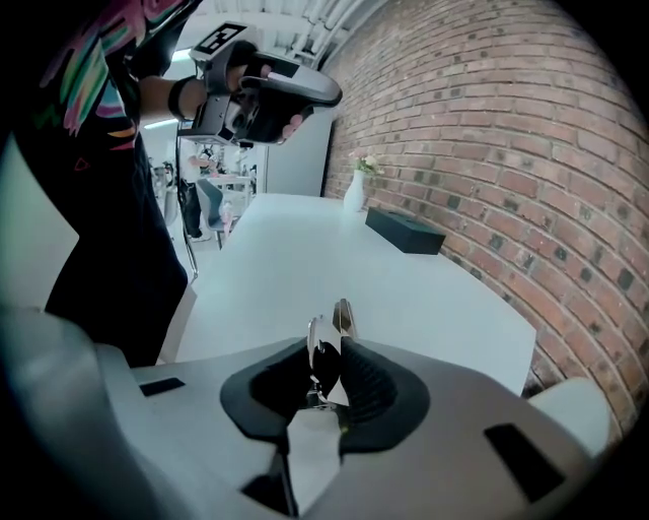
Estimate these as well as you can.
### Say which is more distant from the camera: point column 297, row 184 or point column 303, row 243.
The farther one is point column 297, row 184.

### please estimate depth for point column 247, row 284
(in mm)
Depth: 197 mm.

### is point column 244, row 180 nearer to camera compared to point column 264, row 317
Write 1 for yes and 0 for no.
0

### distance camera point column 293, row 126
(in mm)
155 mm, roughly.

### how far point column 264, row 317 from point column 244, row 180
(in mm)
Around 2168 mm.

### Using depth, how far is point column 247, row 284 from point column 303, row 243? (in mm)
About 172 mm.

